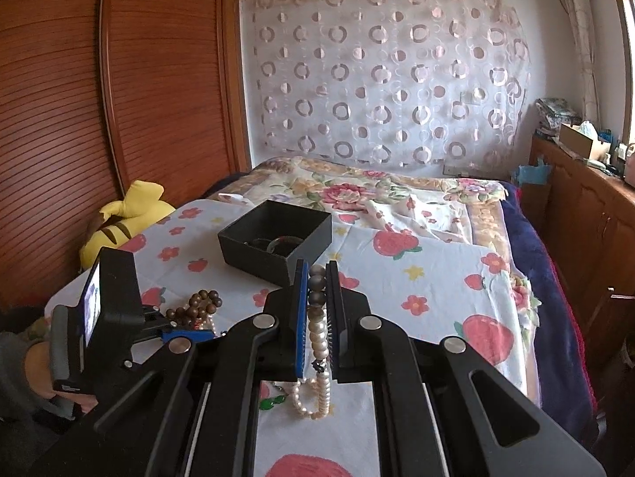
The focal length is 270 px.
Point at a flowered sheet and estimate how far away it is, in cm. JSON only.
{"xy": [438, 289], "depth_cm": 33.1}
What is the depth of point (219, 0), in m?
1.082
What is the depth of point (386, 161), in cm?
214.9
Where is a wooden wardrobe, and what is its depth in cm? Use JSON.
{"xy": [150, 61], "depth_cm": 84.3}
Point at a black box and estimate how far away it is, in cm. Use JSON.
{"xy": [272, 220], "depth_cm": 47.6}
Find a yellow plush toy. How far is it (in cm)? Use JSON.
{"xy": [141, 208], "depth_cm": 73.1}
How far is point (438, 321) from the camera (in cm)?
28.2
